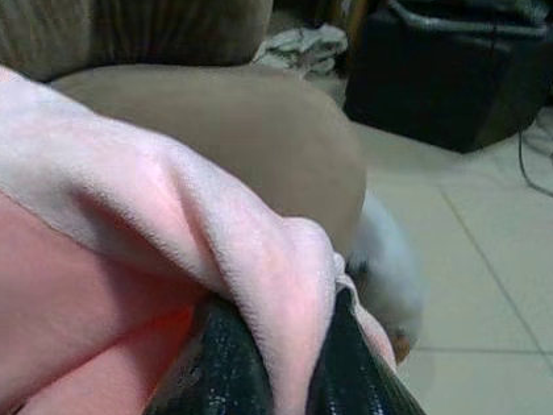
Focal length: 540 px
Work out which of the pillow @ (50, 291) and the spot at pixel (41, 102) is closer to the camera.
Answer: The pillow @ (50, 291) is closest.
Please give distance of the spot at pixel (389, 384) from the pillow @ (50, 291).
Answer: It's about 81 millimetres.
Could you estimate how far the spot at pixel (50, 121) is from the camera?
Answer: It's roughly 144 millimetres from the lens.
Please determine how far apart the spot at pixel (4, 77) and the spot at pixel (41, 102) are.
Answer: Roughly 40 millimetres in a straight line.
Which is farther away in this picture, the spot at pixel (4, 77) or the spot at pixel (344, 160)?
Answer: That's the spot at pixel (344, 160).
Using depth, how far is the spot at pixel (28, 170) from the spot at pixel (344, 160)?
Answer: Around 671 millimetres, point to point.
Between the spot at pixel (50, 121) and the spot at pixel (198, 308), what's the distance?
Answer: About 90 millimetres, straight-line.
Which of these two is further from the camera: the spot at pixel (28, 170), the spot at pixel (389, 384)?
Answer: That would be the spot at pixel (28, 170).
